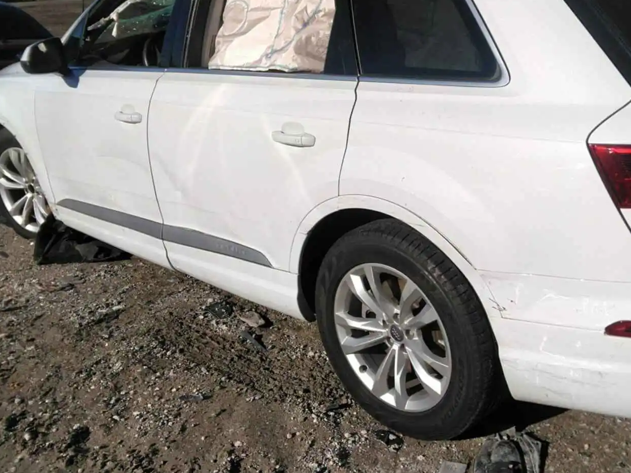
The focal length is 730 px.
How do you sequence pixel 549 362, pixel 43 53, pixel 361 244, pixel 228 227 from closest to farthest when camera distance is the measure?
pixel 549 362
pixel 361 244
pixel 228 227
pixel 43 53

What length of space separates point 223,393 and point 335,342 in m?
0.62

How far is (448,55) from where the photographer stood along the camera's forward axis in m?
2.45

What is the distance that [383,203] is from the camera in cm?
253

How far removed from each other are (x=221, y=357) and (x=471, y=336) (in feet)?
4.97

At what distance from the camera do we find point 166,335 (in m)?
3.78

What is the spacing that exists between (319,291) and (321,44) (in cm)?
101

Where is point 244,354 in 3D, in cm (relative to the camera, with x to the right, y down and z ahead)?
(-34, 57, 358)

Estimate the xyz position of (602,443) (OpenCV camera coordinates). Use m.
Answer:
(1.10, 0.80, 2.76)

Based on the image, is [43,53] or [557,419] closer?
[557,419]

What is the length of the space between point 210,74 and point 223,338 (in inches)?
51.9

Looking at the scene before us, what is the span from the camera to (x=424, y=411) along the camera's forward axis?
8.93ft

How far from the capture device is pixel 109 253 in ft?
15.6

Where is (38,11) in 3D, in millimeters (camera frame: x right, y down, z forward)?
(-9344, -7639, 25217)

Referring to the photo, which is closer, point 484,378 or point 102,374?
point 484,378

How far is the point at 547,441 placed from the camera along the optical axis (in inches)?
110

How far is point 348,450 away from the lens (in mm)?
2851

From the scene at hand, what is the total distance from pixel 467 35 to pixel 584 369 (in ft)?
3.77

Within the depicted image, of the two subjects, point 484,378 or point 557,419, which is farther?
point 557,419

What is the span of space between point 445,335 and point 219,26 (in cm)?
187

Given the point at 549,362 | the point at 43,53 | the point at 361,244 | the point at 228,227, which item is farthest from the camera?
the point at 43,53

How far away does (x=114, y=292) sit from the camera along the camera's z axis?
4305 mm

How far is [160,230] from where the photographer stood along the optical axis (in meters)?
3.65
